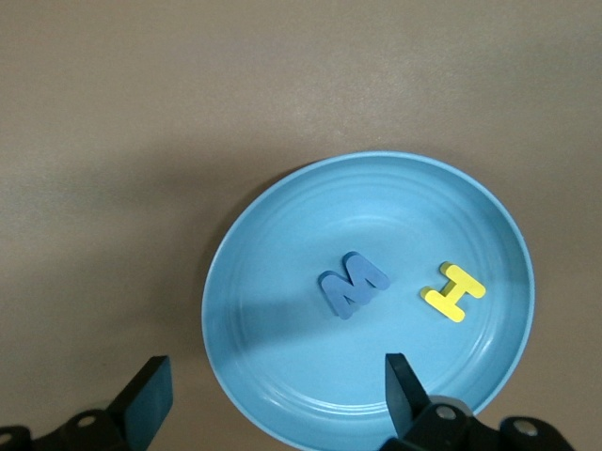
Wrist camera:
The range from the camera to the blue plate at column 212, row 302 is eight inches.
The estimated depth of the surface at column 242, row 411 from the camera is nine inches.
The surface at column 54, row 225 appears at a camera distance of nine inches.
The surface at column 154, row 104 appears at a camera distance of eight inches.
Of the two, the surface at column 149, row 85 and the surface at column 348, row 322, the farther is the surface at column 348, row 322.
